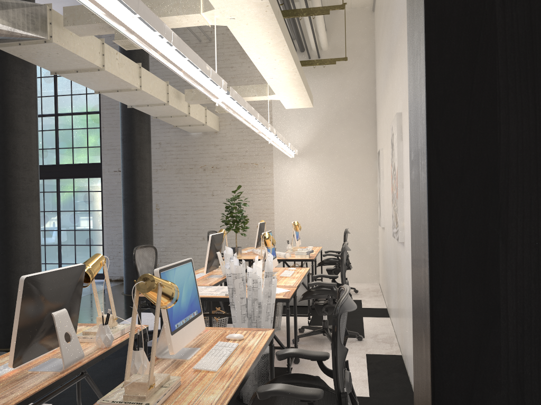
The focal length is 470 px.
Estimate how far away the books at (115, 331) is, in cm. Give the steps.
Edges: (77, 335), (130, 328)
Real size ≈ 32.7 cm
Size in the image = √((130 - 77)² + (335 - 328)²) = 53 px
Distance = focal length · real size / size in the image = 470 · 32.7 / 53 = 290.0 cm
